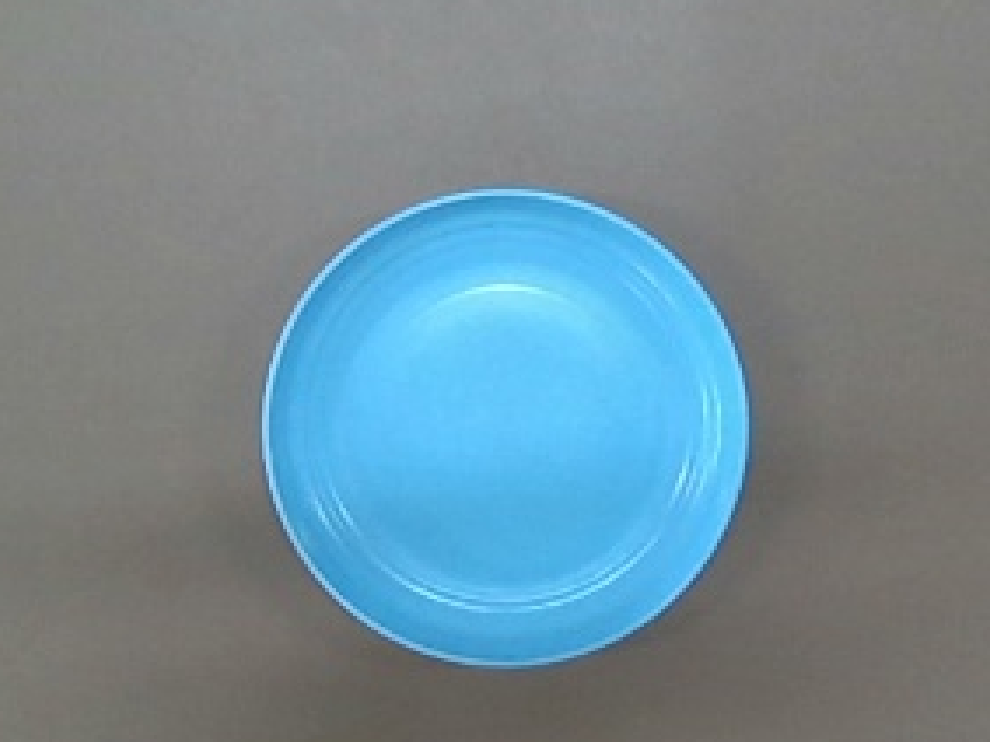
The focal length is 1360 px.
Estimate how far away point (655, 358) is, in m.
0.565
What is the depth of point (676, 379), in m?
0.565
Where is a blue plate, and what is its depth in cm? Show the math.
Position in the image: (505, 421)
Edge pixels: (264, 427), (746, 427)
Span in pixels = 746 - 264 = 482 px
True span ≈ 19.6 cm
Depth = focal length × true span / span in pixels = 1360 × 19.6 / 482 = 55.3 cm
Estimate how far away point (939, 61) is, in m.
0.555
